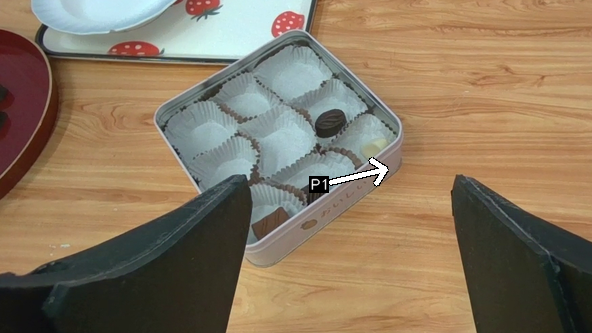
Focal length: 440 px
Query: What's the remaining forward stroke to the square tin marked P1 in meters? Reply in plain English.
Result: 0.157 m or so.
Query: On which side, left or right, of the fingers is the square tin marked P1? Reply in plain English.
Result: Right, I think.
